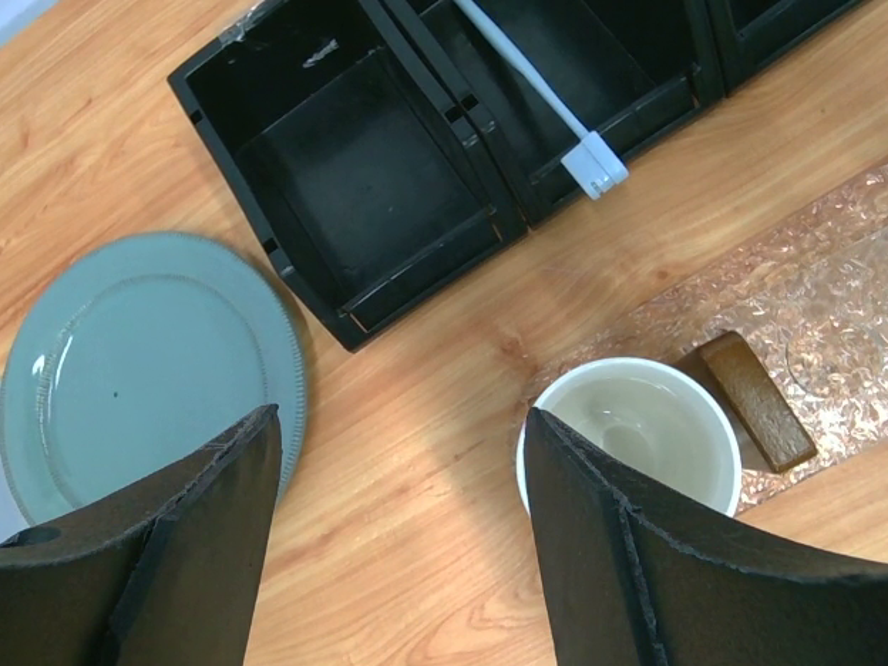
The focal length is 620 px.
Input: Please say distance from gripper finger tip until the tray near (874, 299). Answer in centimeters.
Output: 29.5 centimeters
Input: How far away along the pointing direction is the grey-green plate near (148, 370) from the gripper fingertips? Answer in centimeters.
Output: 16.1 centimeters
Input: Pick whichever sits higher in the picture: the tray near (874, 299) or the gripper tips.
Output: the tray near (874, 299)
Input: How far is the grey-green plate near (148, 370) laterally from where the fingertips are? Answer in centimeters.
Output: 16.9 centimeters left
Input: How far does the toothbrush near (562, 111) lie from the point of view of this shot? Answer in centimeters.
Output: 32.0 centimeters
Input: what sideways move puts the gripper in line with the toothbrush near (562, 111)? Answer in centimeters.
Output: 8.2 centimeters right
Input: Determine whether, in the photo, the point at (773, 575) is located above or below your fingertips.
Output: below
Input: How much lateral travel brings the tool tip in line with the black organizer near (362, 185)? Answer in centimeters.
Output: 2.8 centimeters left
